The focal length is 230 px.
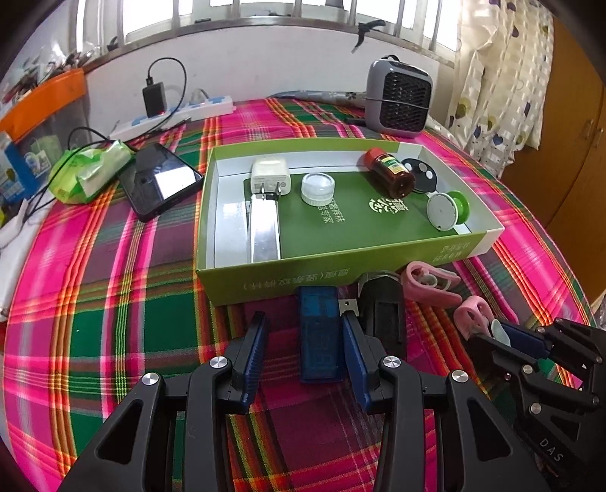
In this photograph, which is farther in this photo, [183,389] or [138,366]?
[138,366]

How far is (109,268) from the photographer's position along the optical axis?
0.140m

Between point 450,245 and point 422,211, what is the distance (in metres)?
0.072

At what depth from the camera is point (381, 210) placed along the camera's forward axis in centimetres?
19.6

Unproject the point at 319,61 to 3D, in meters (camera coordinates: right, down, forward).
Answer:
(0.040, -0.470, 0.414)

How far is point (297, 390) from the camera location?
105 mm

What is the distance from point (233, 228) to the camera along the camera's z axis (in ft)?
0.557

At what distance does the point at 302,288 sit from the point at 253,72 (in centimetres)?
53.2

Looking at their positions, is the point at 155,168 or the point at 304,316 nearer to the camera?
the point at 304,316

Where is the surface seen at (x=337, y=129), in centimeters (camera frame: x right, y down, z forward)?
(5.3, -19.1, 30.8)

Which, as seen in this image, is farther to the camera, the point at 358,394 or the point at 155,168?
the point at 155,168

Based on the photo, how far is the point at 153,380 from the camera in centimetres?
6.2

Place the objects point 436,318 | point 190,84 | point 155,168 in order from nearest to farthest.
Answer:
point 436,318 < point 155,168 < point 190,84

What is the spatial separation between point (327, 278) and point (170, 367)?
0.104m

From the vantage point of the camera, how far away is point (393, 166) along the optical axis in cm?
19.2

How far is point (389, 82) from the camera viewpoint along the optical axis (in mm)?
256

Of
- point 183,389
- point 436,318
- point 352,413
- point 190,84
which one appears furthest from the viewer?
point 190,84

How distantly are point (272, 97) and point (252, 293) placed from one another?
1.677ft

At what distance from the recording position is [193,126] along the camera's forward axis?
0.318 meters

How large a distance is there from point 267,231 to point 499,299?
0.656 ft

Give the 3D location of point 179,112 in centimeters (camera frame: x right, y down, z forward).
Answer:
(-22.6, -26.7, 32.4)

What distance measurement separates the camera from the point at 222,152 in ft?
0.641

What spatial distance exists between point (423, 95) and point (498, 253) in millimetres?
272
